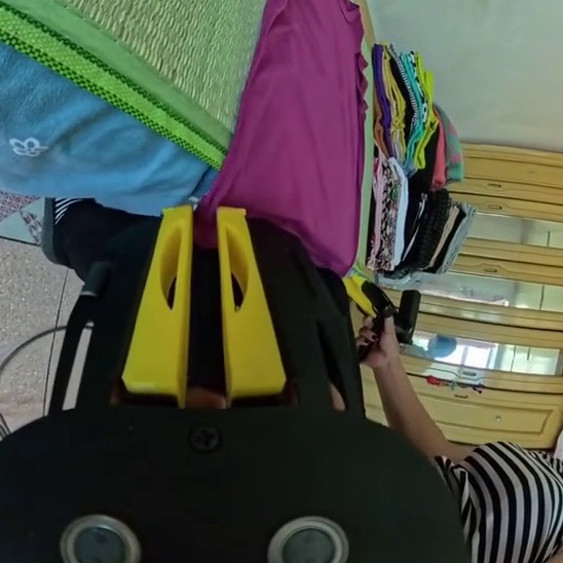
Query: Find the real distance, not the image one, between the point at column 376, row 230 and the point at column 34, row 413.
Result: 1.307m
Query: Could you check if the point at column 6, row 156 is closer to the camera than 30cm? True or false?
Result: true
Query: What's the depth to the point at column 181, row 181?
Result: 0.198m
